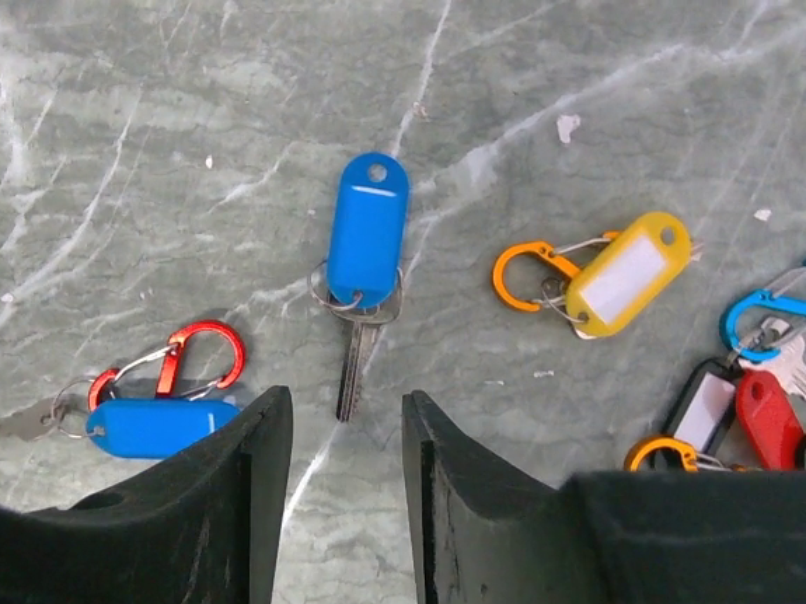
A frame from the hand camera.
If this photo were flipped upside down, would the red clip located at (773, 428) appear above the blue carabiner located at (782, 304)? Yes.
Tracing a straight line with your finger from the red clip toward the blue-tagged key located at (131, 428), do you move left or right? Left.
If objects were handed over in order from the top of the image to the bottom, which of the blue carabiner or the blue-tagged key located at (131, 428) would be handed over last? The blue-tagged key.
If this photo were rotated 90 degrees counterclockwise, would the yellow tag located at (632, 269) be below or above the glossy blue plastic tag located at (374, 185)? Above.
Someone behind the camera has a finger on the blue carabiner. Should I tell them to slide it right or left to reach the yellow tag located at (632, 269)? Left.
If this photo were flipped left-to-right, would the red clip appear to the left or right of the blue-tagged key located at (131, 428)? Left.
